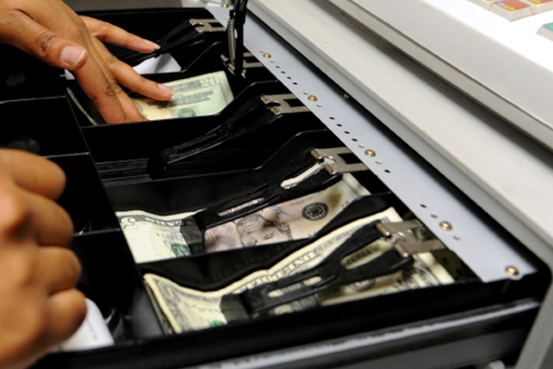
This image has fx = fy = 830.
(1) Let me know the depth of the black bill clip at pixel (338, 270).
Solution: 16.6in.
(2) Camera-to-one dollar bill at pixel (312, 255) range?
Solution: 17.8in.
